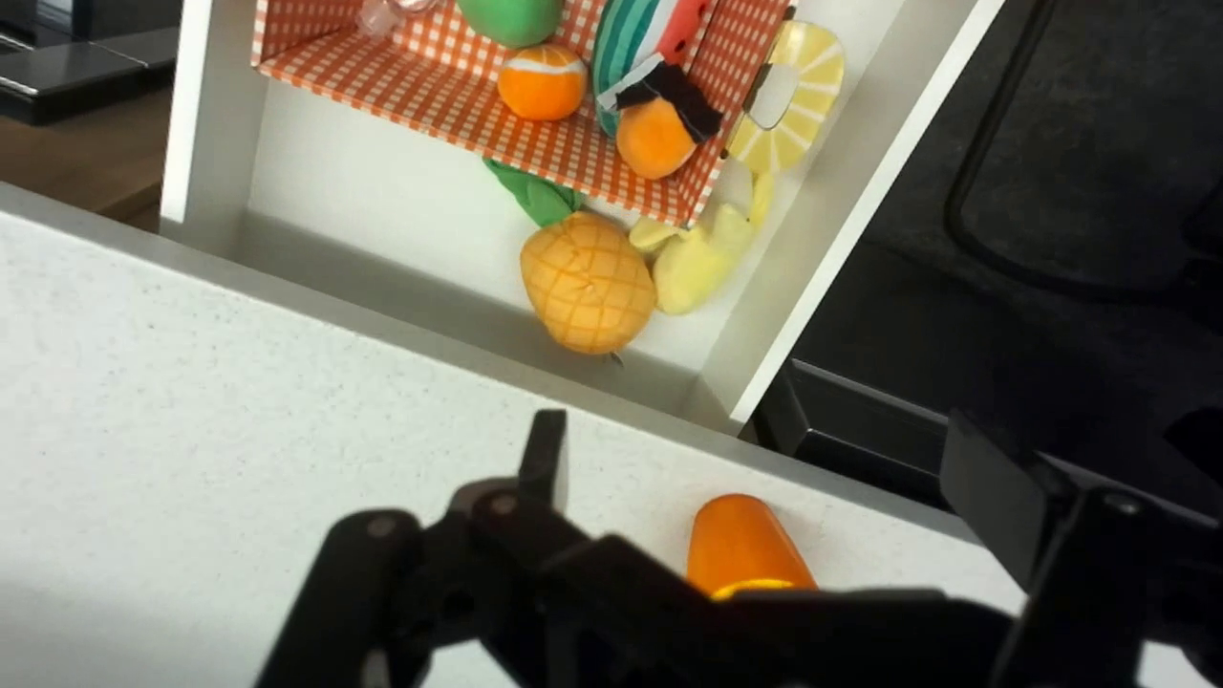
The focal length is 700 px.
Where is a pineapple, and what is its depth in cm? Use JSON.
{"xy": [589, 283], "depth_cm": 45.5}
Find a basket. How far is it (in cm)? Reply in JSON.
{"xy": [449, 110], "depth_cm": 40.7}
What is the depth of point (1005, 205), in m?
1.245
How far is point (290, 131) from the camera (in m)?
0.486
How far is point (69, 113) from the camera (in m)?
0.491
